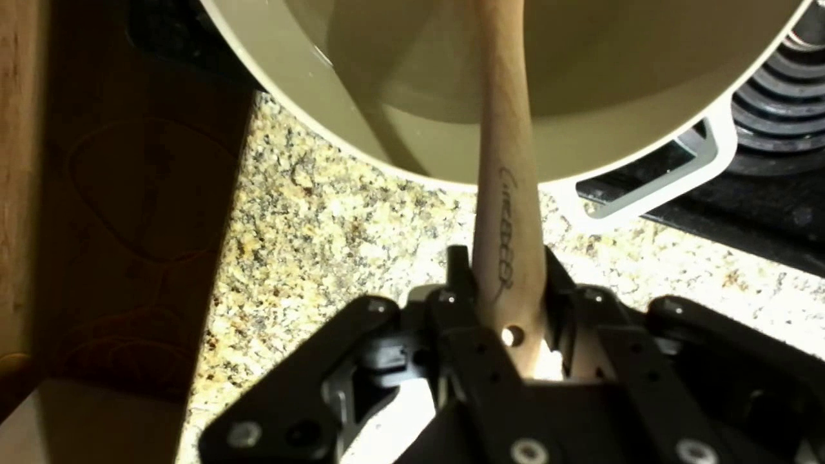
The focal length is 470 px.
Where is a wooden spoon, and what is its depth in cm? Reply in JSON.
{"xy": [508, 245], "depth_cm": 13.9}
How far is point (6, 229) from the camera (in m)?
1.25
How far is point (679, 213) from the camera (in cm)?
33.8
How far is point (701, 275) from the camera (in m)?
0.43
